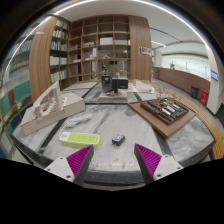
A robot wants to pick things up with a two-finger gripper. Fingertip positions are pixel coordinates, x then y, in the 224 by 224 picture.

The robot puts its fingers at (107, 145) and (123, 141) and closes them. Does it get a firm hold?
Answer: No

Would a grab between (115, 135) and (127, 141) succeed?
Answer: Yes

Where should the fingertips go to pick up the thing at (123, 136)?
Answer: [[111, 138], [124, 145]]

